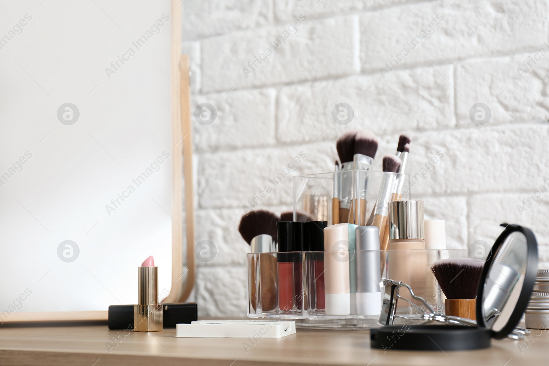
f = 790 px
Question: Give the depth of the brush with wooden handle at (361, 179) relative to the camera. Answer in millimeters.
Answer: ~837 mm.

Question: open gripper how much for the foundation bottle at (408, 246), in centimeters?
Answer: ~3.6 cm.

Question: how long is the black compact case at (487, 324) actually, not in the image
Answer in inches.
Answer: ~5.9 in.

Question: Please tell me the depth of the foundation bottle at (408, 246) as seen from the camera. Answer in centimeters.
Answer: ~77.7 cm.

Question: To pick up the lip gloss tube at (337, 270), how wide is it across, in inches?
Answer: ~0.9 in.

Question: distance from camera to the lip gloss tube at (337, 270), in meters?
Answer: ~0.769 m.

